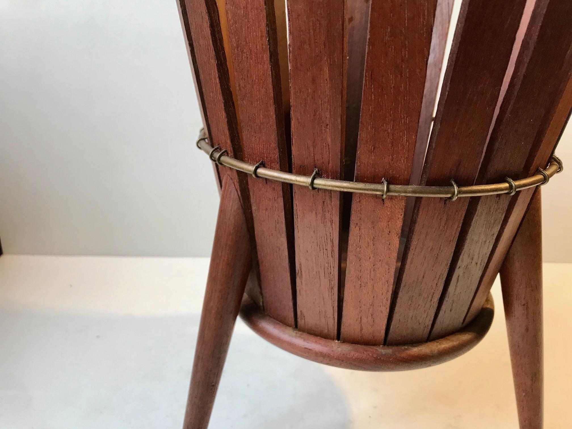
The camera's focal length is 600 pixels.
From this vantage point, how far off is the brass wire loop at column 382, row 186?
The brass wire loop at column 382, row 186 sits about 28.8 cm away.
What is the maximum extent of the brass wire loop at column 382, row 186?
around 18.0 cm
